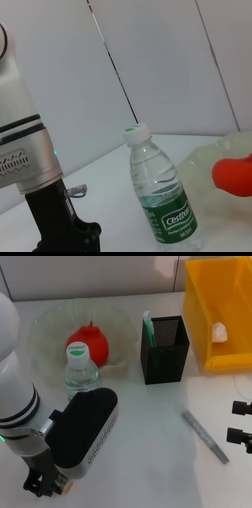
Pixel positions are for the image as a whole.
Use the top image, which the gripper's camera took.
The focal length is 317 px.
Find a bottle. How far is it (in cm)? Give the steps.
Location: (162, 205)
Endpoints: (138, 199), (181, 182)
Size in the image = sqrt((181 - 138)^2 + (199 - 182)^2) = 46 px
Real size: about 5.8 cm
Depth = focal length * real size / size in the image = 317 * 5.8 / 46 = 40.0 cm
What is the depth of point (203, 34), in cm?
68.7
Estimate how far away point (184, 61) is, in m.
0.77
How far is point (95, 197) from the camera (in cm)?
71.3
